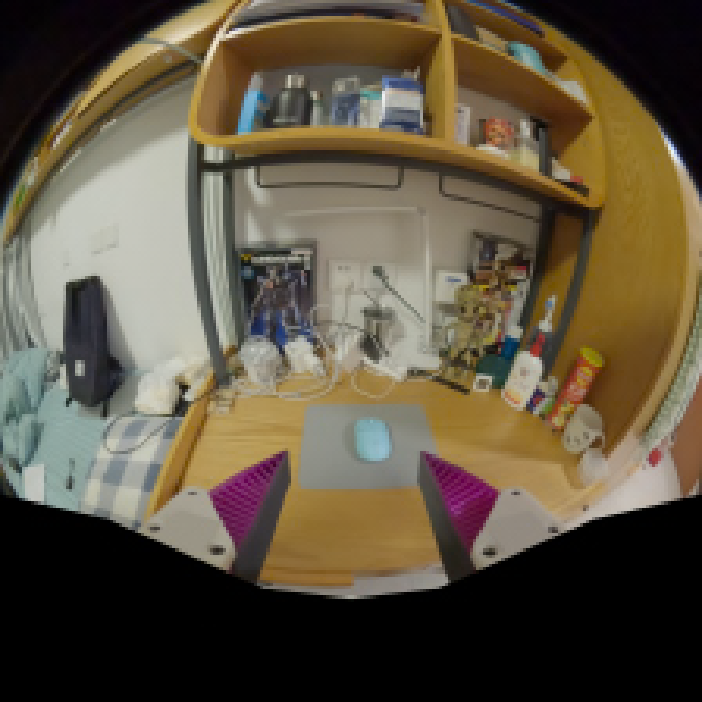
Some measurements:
### Tell me how far into the scene point <399, 581> sits, measured from the camera. Give it in cm.
29.4 centimeters

### Can you see whether point <481, 537> or point <546, 258> is farther from the camera?
point <546, 258>

### Please tell me the depth of point <424, 177> as seen from the camera. Give it in cm.
57.3 centimeters

### Let me know the depth of point <562, 452>. Give it in cm.
46.3 centimeters

### Can you tell how far point <280, 167> is from the camera? Give it in cm.
54.8 centimeters

### How far apart, point to point, are point <562, 452> and point <399, 581>? Give it in cm.
47.0 centimeters

